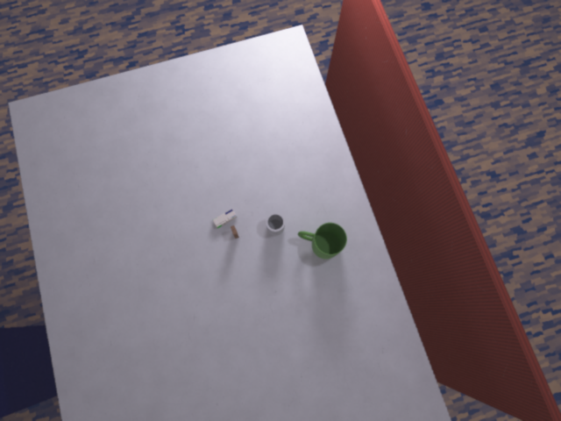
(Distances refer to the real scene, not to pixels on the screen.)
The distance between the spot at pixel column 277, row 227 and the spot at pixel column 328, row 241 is 14 cm.
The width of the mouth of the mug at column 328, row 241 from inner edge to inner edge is 8 cm.
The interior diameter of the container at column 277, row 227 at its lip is 4 cm.
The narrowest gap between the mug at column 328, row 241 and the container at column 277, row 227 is 4 cm.
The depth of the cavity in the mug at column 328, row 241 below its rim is 10 cm.
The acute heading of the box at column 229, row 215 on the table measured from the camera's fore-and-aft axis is 57 deg.
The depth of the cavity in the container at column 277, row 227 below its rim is 6 cm.
